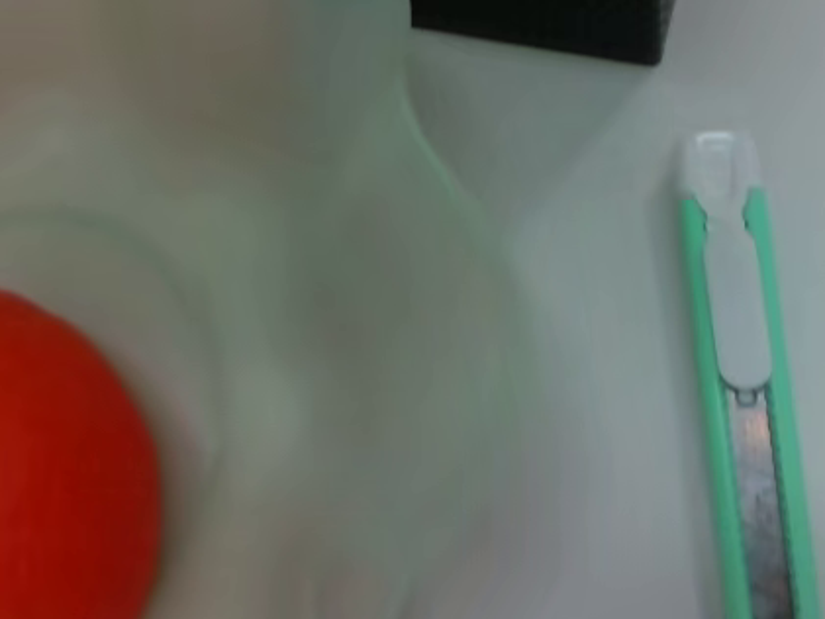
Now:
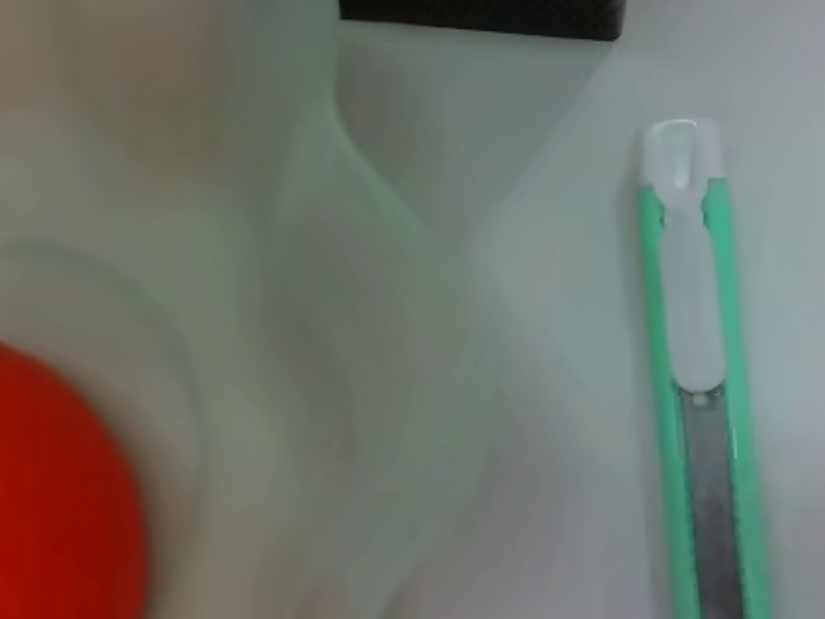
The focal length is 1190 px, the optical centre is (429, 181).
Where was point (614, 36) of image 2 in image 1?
[655, 61]
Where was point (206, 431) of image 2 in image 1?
[227, 410]
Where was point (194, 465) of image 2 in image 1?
[212, 441]
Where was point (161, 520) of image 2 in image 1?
[175, 492]
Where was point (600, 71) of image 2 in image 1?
[640, 93]
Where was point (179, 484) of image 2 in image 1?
[195, 459]
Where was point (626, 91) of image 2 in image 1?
[662, 116]
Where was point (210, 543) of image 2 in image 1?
[222, 519]
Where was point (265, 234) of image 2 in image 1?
[306, 220]
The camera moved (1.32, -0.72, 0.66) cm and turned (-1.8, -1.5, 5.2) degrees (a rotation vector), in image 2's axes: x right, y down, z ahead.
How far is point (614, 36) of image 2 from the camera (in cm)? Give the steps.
In image 1: (655, 61)
Lens distortion: small
Corrected for the turn = (655, 61) rotated by (1.8, 1.5, -5.2) degrees = (675, 1)
Shift in x = 675 - 614 = 61 px
Pixels from centre = 675 - 429 = 246 px
Depth = (focal length * move right - pixels from centre * move ahead) / shift = (1190 * 1.32 - 246 * 0.66) / 61 = (1570.8 - 162.36) / 61 = 1408.44 / 61 = 23.1 cm
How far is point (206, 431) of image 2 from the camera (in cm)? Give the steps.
In image 1: (227, 410)
Lens distortion: small
Corrected for the turn = (227, 410) rotated by (1.8, 1.5, -5.2) degrees = (280, 386)
Shift in x = 280 - 206 = 74 px
Pixels from centre = 280 - 429 = -149 px
Depth = (focal length * move right - pixels from centre * move ahead) / shift = (1190 * 1.32 - (-149) * 0.66) / 74 = (1570.8 - (-98.34)) / 74 = 1669.14 / 74 = 22.6 cm
